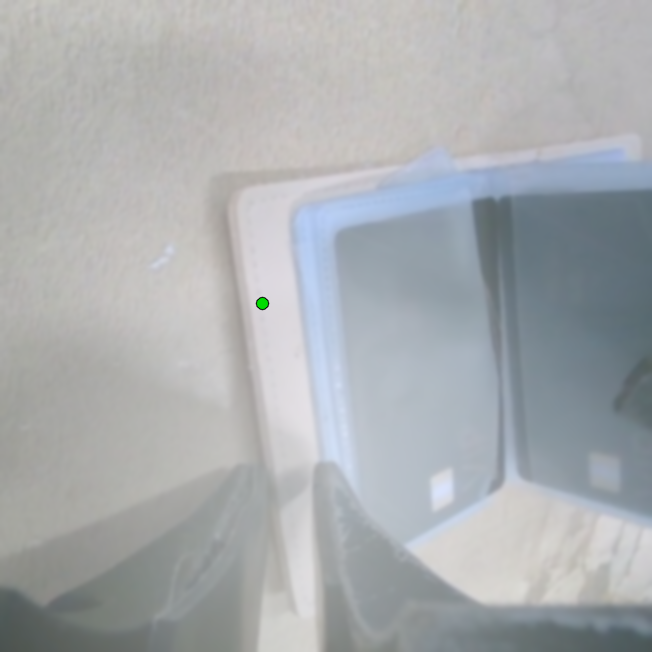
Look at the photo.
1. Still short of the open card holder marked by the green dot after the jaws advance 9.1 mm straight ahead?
Yes.
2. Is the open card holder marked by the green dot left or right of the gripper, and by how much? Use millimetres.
Left by 5 mm.
